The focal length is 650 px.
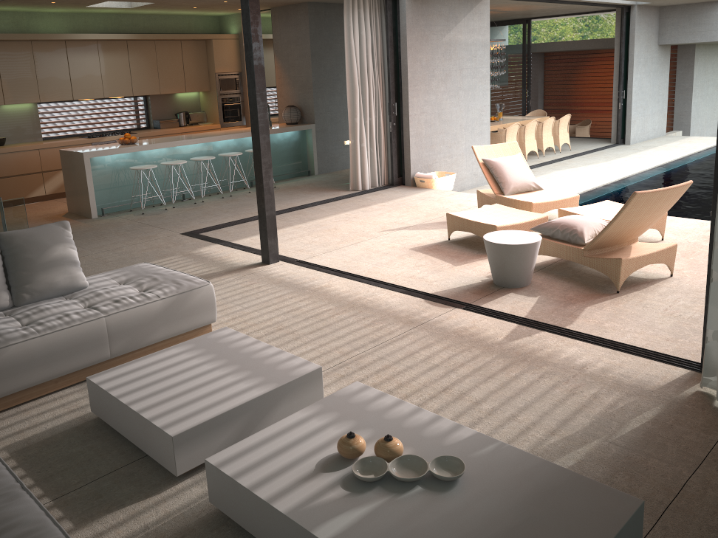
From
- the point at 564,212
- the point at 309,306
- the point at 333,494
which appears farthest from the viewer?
the point at 564,212

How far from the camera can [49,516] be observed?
2.24m

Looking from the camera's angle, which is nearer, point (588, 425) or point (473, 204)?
point (588, 425)

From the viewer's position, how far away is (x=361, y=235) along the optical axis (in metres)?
7.28

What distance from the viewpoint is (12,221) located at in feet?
15.9

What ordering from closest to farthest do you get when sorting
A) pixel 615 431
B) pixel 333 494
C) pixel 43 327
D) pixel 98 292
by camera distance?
1. pixel 333 494
2. pixel 615 431
3. pixel 43 327
4. pixel 98 292

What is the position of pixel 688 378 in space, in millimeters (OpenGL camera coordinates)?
(1859, -616, -3763)

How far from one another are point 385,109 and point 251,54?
14.6 feet

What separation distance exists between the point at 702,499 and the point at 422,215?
18.3 feet

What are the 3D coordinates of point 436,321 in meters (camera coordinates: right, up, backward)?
(0.55, -0.37, -4.74)

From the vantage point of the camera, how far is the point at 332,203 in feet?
29.9

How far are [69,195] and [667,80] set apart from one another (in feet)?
48.7

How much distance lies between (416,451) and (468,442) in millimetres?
226

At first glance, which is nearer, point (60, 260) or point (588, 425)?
point (588, 425)

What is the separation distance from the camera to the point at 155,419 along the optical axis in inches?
122

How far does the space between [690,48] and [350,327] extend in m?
17.5

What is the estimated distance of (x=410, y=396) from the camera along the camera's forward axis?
3713mm

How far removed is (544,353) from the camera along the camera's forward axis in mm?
4154

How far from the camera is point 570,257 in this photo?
18.1 feet

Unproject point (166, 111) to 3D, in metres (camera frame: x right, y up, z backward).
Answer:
(-3.63, 2.96, -12.08)

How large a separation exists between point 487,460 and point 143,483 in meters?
1.56

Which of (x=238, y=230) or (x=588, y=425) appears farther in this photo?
(x=238, y=230)

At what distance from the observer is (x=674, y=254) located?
541cm
